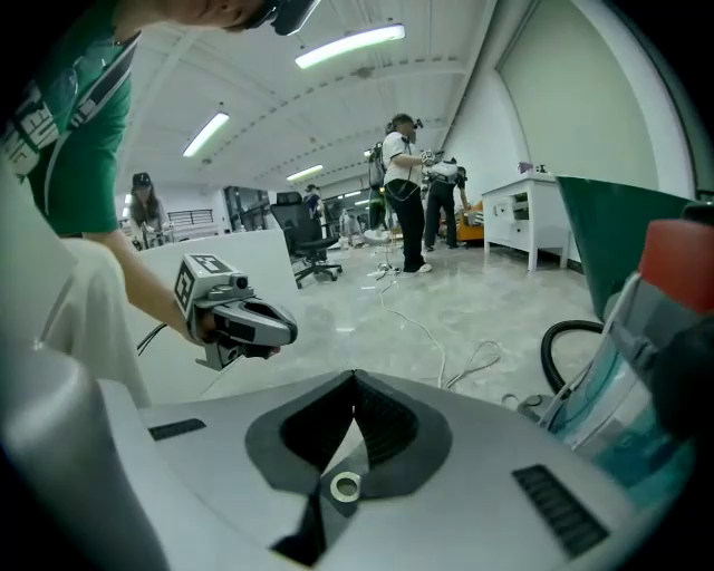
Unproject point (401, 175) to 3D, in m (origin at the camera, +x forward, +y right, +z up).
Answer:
(1.235, 0.385, 0.942)

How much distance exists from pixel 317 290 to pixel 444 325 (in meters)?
1.152

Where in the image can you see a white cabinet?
(524, 205)

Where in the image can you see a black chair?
[304, 241]

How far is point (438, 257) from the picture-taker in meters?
2.042

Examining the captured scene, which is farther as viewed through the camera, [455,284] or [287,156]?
[287,156]

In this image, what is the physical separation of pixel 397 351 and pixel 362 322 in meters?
0.288

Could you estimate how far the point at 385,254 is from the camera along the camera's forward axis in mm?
2790

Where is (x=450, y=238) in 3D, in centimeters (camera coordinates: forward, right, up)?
(244.5, 152.9, 80.1)

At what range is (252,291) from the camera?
0.244 m

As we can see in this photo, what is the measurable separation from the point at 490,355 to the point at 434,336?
220 millimetres

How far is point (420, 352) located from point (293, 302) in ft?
3.051

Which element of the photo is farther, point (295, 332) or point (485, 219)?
point (485, 219)

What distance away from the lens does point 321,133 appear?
2943mm

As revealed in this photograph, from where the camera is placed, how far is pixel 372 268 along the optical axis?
2.027m

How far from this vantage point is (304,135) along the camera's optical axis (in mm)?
2885

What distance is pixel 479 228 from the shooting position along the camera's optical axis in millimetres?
2064

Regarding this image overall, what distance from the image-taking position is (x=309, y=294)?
1447 millimetres

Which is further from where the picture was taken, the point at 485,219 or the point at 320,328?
the point at 485,219
